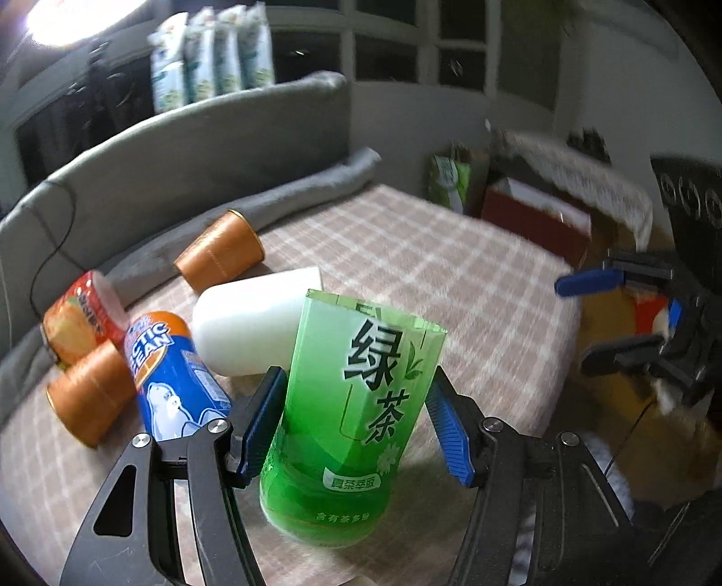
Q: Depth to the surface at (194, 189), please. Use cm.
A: 30.2 cm
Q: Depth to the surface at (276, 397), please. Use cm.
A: 9.9 cm
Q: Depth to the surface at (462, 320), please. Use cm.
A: 23.6 cm
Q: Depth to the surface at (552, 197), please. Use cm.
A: 62.3 cm
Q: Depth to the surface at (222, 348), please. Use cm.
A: 16.6 cm
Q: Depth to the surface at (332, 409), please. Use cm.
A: 8.6 cm
